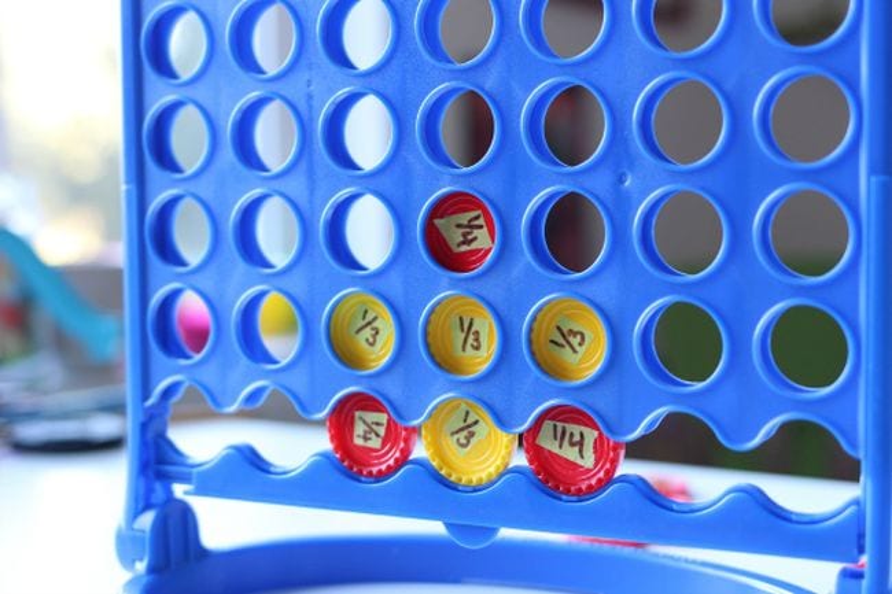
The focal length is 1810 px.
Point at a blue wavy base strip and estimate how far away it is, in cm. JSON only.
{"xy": [541, 506], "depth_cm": 58.7}
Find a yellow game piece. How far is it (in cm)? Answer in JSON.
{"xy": [467, 443], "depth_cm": 60.5}
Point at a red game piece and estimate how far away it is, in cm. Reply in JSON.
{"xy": [571, 452], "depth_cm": 59.1}
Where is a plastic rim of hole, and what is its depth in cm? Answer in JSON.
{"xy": [769, 113], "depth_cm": 54.5}
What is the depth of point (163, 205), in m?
0.652
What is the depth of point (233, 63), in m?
0.632
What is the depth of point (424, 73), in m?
0.594
